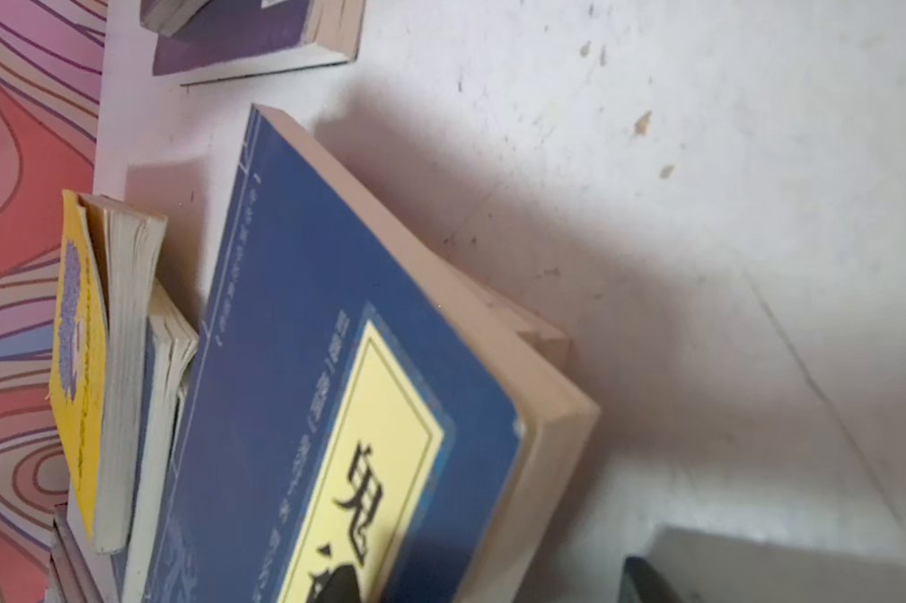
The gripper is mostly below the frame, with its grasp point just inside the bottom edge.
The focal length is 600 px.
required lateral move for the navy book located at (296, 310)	Left.
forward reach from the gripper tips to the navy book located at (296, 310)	5.5 cm.
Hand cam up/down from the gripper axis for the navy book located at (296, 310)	Up.
